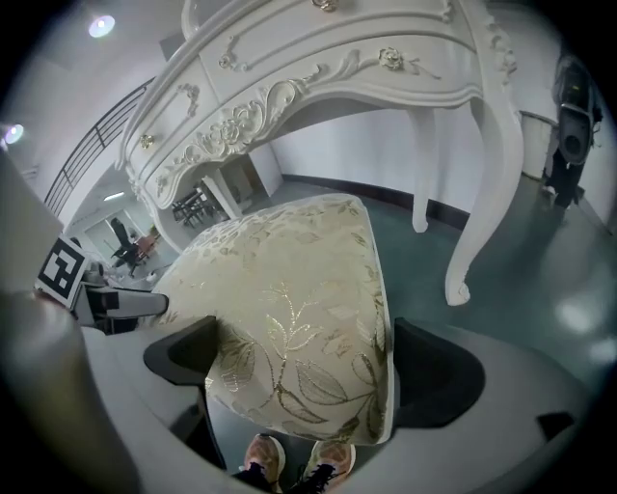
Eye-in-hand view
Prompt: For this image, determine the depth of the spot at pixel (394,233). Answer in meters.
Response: Close to 0.695 meters.

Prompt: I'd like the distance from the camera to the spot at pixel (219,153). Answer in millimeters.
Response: That's 220 millimeters.

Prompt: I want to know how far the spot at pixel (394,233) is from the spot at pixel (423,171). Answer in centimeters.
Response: About 34.2 centimeters.

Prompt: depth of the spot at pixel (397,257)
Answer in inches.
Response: About 23.4 inches from the camera.

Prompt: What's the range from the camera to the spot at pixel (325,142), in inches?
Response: About 41.1 inches from the camera.

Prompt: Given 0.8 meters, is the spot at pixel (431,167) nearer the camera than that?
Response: Yes.

